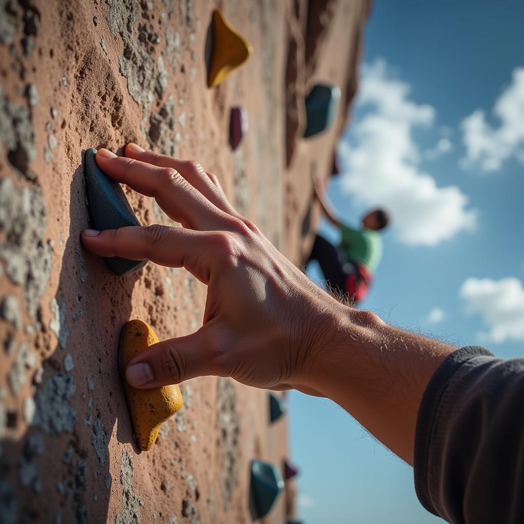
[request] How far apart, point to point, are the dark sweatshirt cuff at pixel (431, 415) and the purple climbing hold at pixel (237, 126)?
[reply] ~55.9cm
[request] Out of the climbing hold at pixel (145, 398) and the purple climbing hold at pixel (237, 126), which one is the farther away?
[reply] the purple climbing hold
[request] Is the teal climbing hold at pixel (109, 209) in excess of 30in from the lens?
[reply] no
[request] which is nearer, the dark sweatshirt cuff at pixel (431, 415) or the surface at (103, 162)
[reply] the dark sweatshirt cuff at pixel (431, 415)
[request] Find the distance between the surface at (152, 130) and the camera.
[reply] ~67.0cm
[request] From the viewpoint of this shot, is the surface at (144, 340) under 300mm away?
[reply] no
